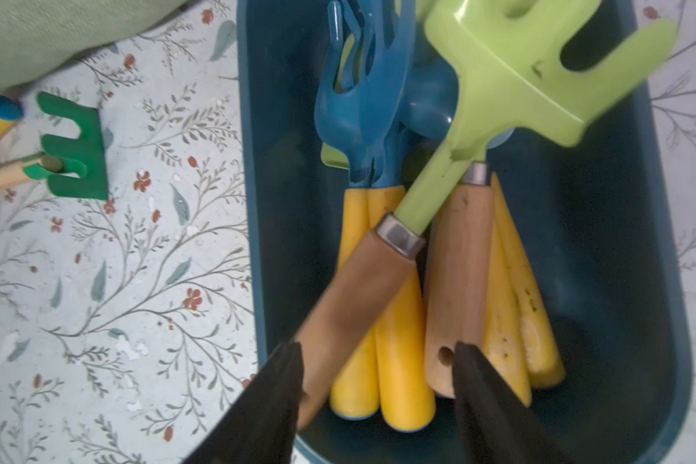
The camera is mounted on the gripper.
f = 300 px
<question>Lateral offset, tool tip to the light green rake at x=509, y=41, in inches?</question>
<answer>right: 1.7</answer>
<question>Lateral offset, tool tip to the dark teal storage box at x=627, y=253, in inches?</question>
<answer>right: 4.0</answer>
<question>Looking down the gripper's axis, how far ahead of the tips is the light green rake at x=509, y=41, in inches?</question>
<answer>1.9</answer>
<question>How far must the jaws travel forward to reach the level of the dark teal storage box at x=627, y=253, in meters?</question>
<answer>0.038</answer>
